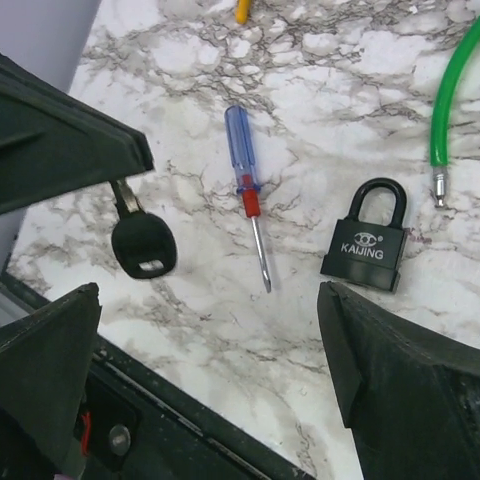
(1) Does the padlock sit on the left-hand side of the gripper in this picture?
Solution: no
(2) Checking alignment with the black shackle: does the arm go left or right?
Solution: right
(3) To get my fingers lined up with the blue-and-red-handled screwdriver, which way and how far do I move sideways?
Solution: 2 centimetres to the right
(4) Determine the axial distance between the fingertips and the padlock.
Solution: 10 centimetres
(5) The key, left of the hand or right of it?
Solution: left
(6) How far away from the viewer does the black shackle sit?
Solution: 31 centimetres
